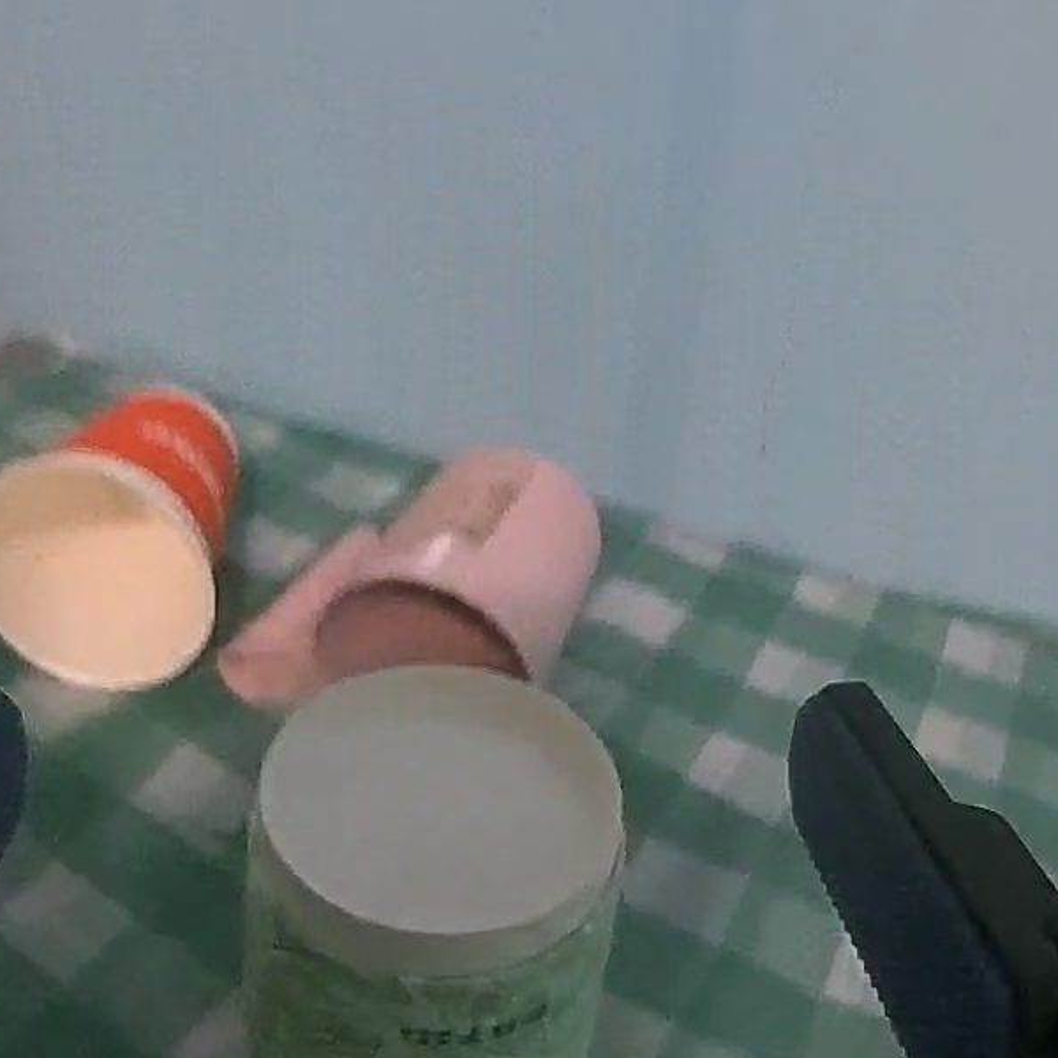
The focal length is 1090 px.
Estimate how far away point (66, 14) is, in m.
0.510
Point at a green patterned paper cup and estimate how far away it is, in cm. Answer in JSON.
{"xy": [439, 813], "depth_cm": 16.3}
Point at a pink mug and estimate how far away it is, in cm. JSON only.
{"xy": [478, 575], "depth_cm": 31.9}
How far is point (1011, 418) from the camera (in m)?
0.382
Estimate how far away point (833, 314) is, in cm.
40.1
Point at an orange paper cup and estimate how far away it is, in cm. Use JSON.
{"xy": [87, 543], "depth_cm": 37.9}
